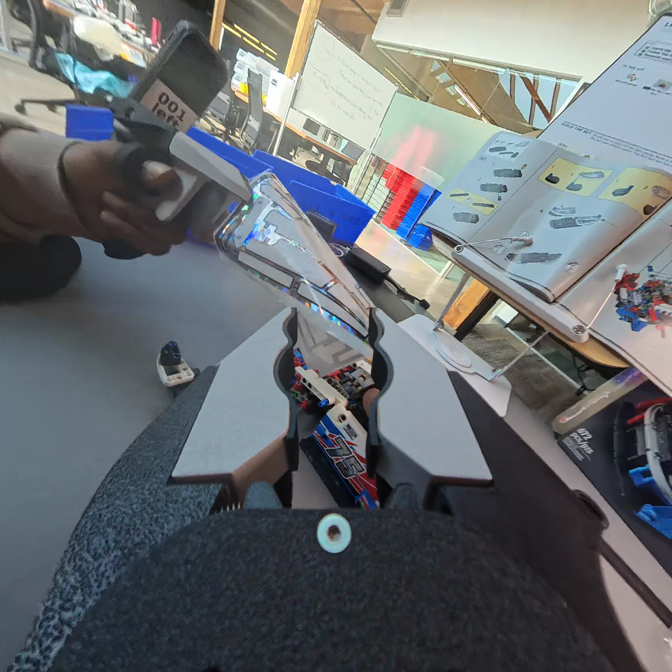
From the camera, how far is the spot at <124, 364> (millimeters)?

233mm

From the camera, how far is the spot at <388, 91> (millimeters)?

2713mm

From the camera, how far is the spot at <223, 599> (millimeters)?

42mm

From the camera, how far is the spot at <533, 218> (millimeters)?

410mm

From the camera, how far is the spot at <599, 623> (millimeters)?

43mm

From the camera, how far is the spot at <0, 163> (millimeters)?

210mm

